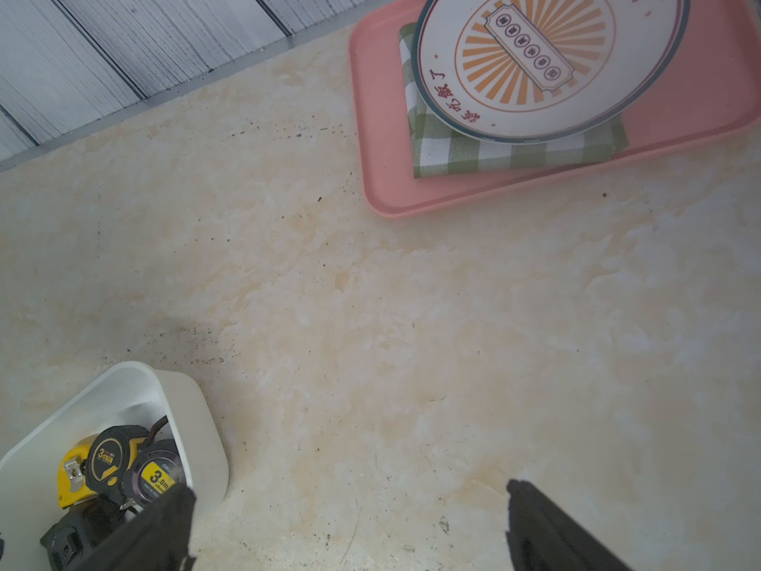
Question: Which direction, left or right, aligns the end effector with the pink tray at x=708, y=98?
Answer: Right

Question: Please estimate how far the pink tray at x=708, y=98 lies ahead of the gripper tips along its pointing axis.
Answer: About 0.221 m

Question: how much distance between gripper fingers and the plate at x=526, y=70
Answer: About 0.310 m

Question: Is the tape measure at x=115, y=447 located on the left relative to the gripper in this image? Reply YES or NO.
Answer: YES

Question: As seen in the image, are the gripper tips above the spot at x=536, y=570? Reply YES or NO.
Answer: YES

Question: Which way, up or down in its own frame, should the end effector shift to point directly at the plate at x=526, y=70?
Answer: Up

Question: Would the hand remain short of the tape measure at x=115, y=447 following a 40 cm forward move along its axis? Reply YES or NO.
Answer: NO

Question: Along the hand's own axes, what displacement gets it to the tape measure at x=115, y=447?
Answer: 0.237 m to the left, then 0.171 m down, then 0.161 m forward

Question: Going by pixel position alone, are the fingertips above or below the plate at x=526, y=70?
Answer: Below

